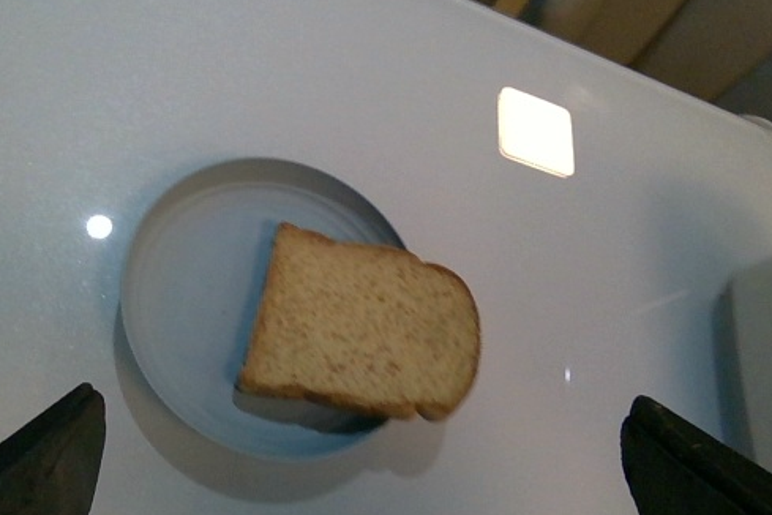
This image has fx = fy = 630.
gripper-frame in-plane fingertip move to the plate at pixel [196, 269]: 7.5 cm left, 12.5 cm down
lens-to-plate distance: 39.9 cm
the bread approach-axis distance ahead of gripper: 24.4 cm
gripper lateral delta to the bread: 2.9 cm right
